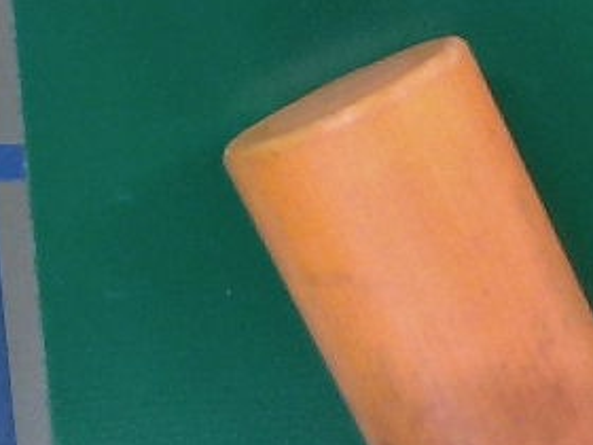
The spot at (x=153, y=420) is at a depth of 20.3 centimeters.
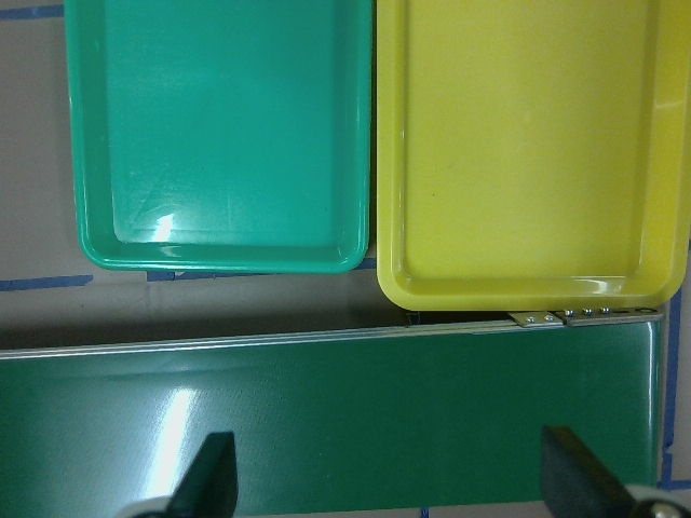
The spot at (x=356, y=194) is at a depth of 43.1 centimeters.
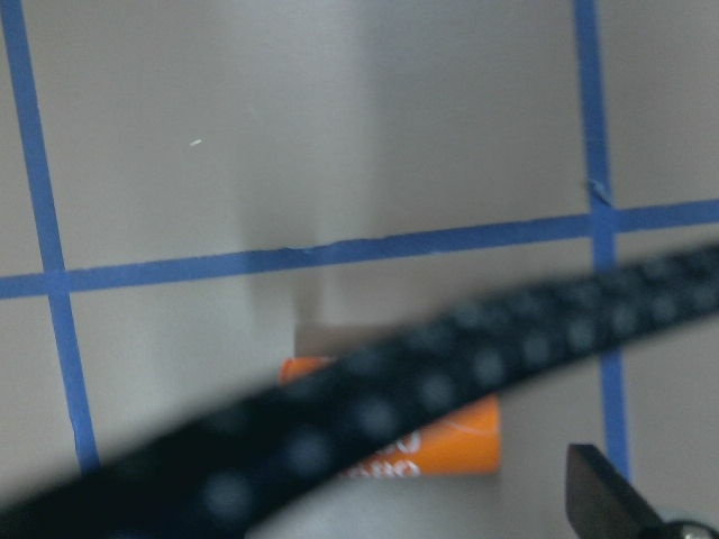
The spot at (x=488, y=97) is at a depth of 20.3 centimeters.
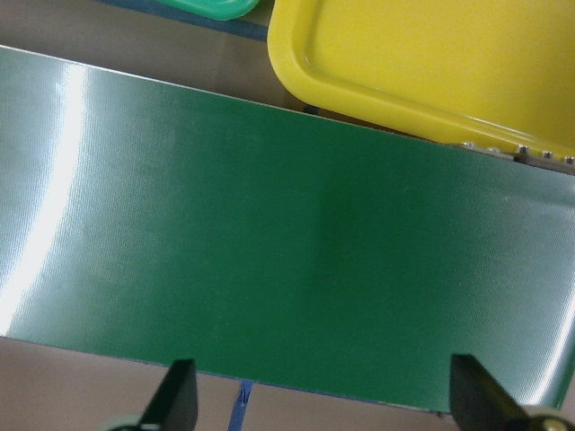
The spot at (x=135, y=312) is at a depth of 22.4 centimeters.
